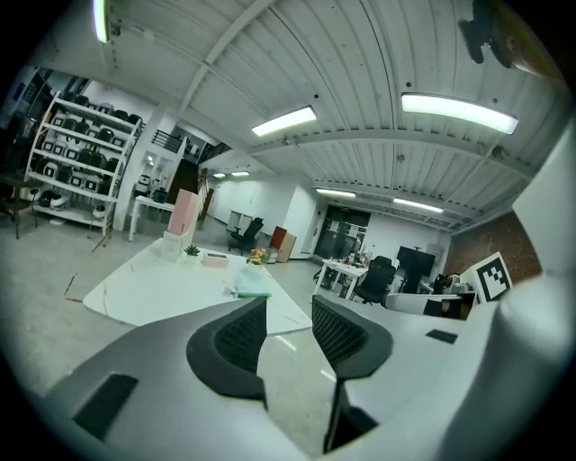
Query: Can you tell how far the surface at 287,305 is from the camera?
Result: About 0.53 m.
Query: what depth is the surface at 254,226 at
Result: About 3.83 m.
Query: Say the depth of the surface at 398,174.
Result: About 2.35 m.
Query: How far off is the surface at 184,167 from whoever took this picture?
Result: About 3.94 m.
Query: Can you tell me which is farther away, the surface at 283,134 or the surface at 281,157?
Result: The surface at 281,157.
